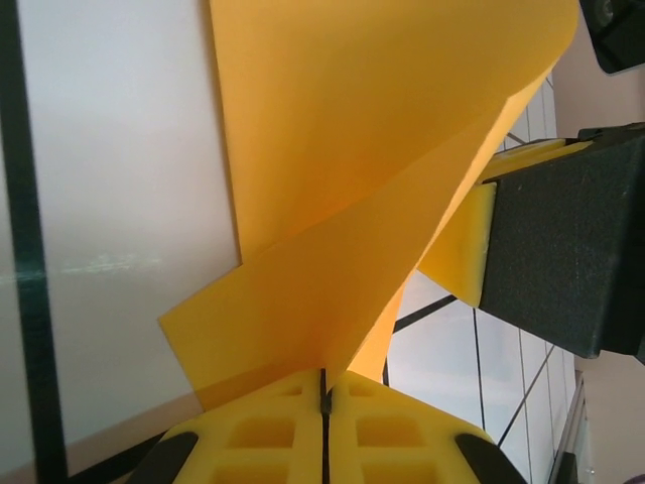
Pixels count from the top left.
Q1. quick q: the spot at (335, 341) farther from cam than the spot at (68, 328)?
A. Yes
B. No
A1. A.

Q2. Depth to the spot at (121, 267), please.
A. 14.0cm
B. 28.2cm
C. 6.9cm
A2. C.

Q3. What depth does the camera see the spot at (182, 248) at?
A. 46.6cm
B. 7.9cm
C. 14.3cm
D. 25.8cm
A3. B.

Q4. From where this photo was taken, how far away is the spot at (137, 61)?
A. 12.9cm
B. 39.8cm
C. 22.7cm
D. 7.4cm
A4. D.

Q5. Based on this photo, what's the distance between the spot at (74, 160) and the spot at (335, 341)?
A. 4.0cm
B. 5.9cm
A5. B.

Q6. Does the spot at (74, 160) fall at a range of less than 3cm from the camera?
A. Yes
B. No
A6. B.

